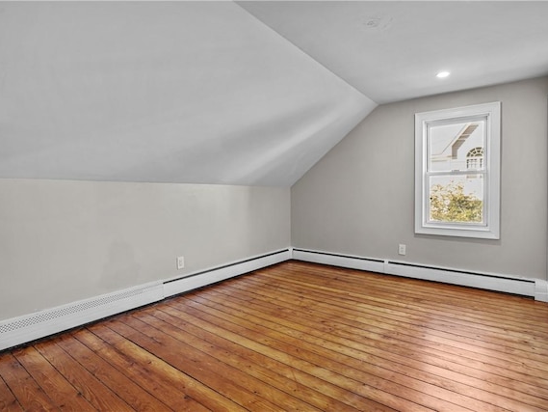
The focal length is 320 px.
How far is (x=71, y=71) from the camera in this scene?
71.5 inches

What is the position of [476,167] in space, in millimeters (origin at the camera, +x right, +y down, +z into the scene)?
(2268, -431, 3583)

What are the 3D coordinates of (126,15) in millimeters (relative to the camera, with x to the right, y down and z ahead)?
(-758, -977, 1684)

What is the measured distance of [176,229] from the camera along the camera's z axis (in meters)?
3.49

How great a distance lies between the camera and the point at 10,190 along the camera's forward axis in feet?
7.64

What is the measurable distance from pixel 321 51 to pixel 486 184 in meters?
2.37

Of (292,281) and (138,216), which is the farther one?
(292,281)

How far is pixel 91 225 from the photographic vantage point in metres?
2.78

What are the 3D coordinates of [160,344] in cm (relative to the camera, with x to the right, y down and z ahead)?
(-82, 100, 235)

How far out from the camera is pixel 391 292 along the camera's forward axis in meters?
3.46

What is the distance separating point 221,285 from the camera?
384cm

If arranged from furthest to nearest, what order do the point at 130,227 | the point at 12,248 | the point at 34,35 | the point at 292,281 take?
the point at 292,281 > the point at 130,227 > the point at 12,248 > the point at 34,35

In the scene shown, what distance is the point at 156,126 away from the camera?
2.53 meters

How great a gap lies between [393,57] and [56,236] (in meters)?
3.09

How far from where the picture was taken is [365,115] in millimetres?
4223

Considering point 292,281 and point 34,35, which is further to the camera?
point 292,281

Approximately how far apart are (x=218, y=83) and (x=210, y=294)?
2.15 metres

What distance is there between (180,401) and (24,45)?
6.37 feet

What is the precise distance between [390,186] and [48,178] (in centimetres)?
360

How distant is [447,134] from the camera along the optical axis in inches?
149

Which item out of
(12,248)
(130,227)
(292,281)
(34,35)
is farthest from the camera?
(292,281)

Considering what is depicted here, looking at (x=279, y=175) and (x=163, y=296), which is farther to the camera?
(x=279, y=175)

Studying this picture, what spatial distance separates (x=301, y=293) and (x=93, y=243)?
207 centimetres
